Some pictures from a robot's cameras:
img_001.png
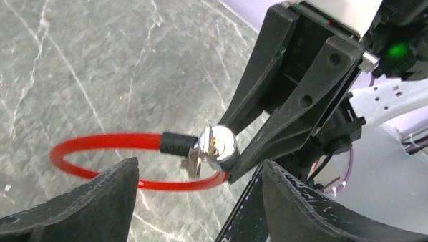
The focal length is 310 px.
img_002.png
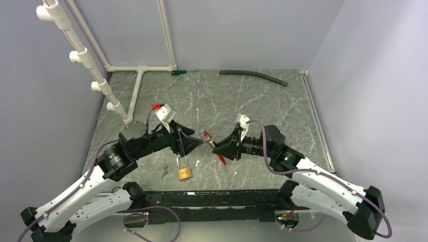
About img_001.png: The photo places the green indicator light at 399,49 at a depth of 0.290 meters.
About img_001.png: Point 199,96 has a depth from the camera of 0.570 meters.
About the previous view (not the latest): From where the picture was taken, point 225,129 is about 0.200 meters away.
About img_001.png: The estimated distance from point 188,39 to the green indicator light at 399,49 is 0.424 meters.
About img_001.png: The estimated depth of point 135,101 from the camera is 0.507 meters.
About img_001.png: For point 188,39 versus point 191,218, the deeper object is point 188,39.
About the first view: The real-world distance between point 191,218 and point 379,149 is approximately 0.498 meters.
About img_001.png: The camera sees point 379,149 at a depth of 0.711 meters.
